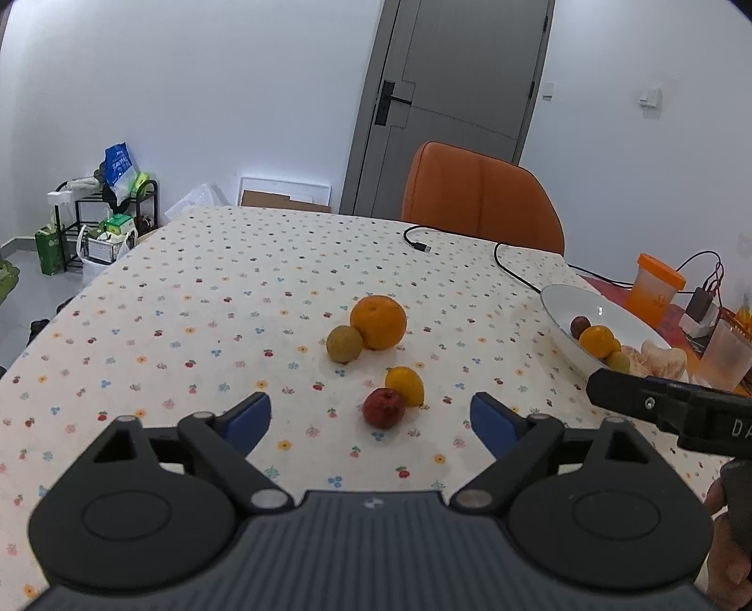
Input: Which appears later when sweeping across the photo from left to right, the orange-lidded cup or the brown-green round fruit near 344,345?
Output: the orange-lidded cup
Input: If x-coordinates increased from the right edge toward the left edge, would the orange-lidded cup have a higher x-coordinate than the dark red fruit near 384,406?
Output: no
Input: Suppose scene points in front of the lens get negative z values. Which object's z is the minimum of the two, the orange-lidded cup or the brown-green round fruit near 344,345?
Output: the orange-lidded cup
